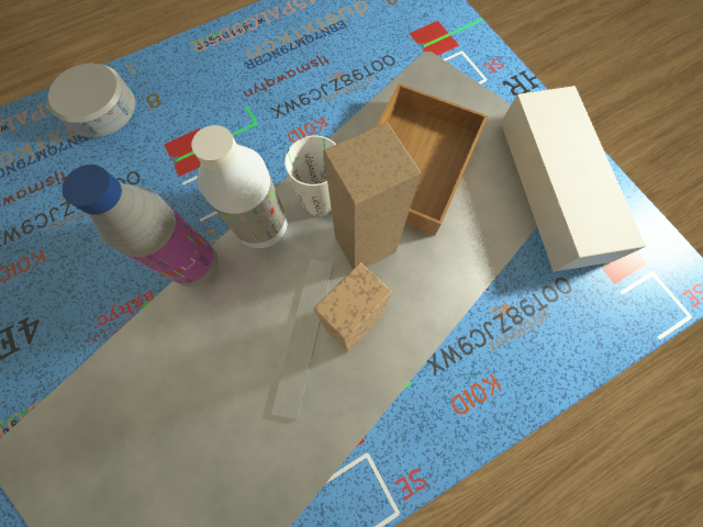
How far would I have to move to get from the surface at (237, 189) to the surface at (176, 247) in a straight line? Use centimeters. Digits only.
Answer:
7
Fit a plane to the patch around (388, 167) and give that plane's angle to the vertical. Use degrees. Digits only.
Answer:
90
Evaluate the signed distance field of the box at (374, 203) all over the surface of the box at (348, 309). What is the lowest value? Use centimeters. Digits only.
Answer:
3
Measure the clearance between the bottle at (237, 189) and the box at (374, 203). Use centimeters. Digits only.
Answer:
5
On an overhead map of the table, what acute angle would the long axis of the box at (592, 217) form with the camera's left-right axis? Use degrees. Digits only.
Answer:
80
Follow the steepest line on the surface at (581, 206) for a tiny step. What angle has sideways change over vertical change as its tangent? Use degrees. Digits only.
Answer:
90
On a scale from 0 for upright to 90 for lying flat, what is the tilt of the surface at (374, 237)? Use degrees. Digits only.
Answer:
0
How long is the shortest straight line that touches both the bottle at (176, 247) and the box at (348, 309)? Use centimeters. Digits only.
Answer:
13
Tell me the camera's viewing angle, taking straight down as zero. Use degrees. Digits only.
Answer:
18
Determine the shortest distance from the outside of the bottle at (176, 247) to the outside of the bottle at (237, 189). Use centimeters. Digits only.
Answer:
3
